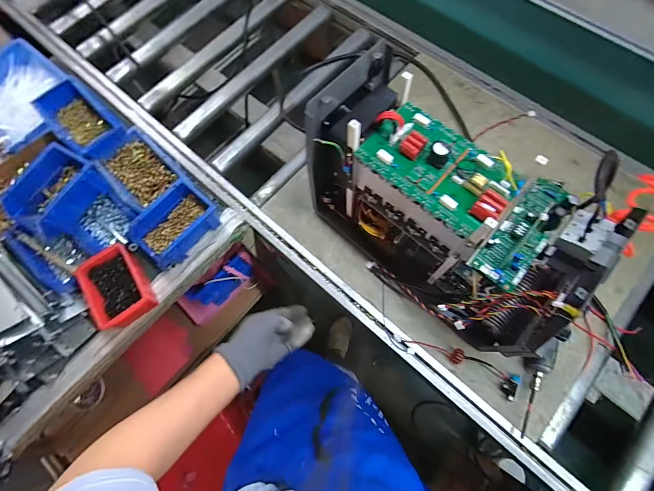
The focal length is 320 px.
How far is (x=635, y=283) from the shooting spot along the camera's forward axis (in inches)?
24.09

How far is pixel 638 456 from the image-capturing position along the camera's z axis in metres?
0.575

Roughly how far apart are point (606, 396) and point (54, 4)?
6.379 feet

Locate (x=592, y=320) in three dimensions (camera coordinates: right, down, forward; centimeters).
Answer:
(51.9, 14.8, 61.5)

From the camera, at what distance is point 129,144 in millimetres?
726

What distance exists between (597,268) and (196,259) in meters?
0.684

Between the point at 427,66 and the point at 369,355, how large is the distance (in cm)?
101.6

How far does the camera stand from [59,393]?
2.010 ft

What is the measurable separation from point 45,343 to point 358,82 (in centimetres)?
72.7

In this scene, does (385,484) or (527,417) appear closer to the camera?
(385,484)

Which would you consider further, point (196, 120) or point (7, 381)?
point (196, 120)

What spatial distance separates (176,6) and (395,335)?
1235 mm

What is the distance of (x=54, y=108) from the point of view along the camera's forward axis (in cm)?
71.3

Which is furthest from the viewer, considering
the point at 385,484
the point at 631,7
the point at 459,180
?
the point at 631,7

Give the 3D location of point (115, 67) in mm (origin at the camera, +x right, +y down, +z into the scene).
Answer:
(-603, -508, 953)

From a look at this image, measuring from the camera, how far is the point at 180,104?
121.3 centimetres

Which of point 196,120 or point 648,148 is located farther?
point 196,120

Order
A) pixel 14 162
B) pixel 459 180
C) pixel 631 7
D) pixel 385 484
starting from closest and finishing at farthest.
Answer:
pixel 385 484
pixel 459 180
pixel 14 162
pixel 631 7

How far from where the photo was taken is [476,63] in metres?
1.035

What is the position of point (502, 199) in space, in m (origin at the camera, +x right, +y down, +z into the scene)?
(0.234, -0.060, 0.425)

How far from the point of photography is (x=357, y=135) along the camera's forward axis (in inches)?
17.90

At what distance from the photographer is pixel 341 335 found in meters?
1.300

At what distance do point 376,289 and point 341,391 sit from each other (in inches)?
8.47
